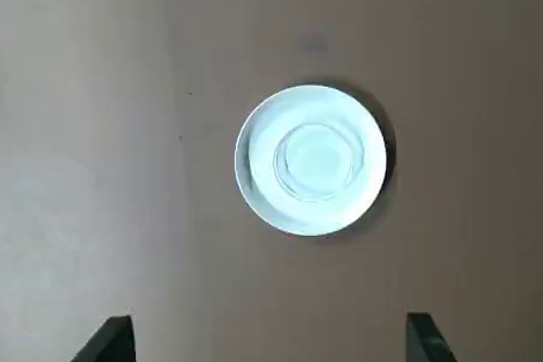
So if I just push forward from here, do I pass within 50 millimeters of the white plate seen at (310, 151)? (yes/no) yes
how much further does the gripper need to advance to be level with the white plate seen at (310, 151)
Give it in mm. 423
